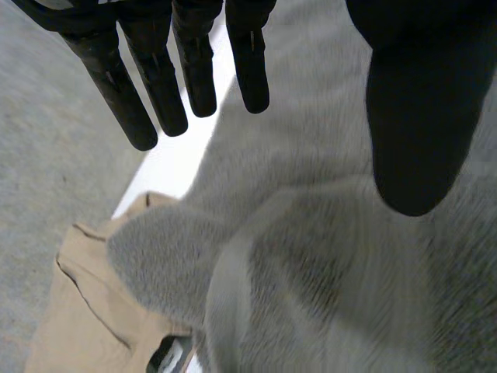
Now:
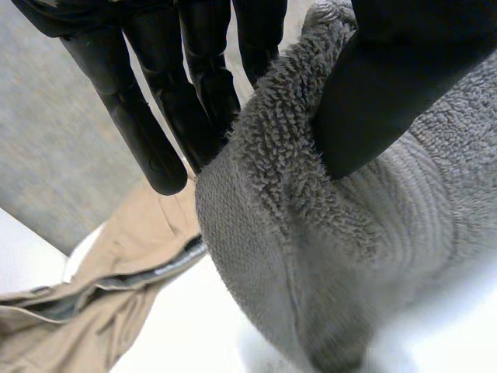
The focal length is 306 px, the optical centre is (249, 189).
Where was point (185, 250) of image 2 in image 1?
[153, 370]
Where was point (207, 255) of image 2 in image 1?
[189, 366]
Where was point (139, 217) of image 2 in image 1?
[67, 342]
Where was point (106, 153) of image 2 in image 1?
[8, 248]
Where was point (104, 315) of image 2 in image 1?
out of view
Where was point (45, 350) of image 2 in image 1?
out of view
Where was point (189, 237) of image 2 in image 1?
[149, 352]
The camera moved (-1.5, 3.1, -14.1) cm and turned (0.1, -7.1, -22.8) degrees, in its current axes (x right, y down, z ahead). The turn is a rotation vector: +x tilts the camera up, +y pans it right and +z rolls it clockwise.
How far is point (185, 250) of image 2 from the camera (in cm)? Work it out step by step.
In image 1: (153, 370)
Lens distortion: small
Corrected for the turn = (153, 370) rotated by (-0.1, 7.1, 22.8) degrees = (133, 321)
Disparity in y = 321 - 250 = 71 px
Pixels from centre = 321 - 189 = 132 px
Depth = (focal length * move down - pixels from centre * move ahead) / disparity = (306 * 3.1 - 132 * (-14.1)) / 71 = (948.6 - (-1861.2)) / 71 = 2809.8 / 71 = 39.6 cm
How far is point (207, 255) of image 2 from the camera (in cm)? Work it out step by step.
In image 1: (189, 366)
Lens distortion: small
Corrected for the turn = (189, 366) rotated by (-0.1, 7.1, 22.8) degrees = (165, 333)
Disparity in y = 333 - 255 = 78 px
Pixels from centre = 333 - 189 = 144 px
Depth = (focal length * move down - pixels from centre * move ahead) / disparity = (306 * 3.1 - 144 * (-14.1)) / 78 = (948.6 - (-2030.4)) / 78 = 2979 / 78 = 38.2 cm
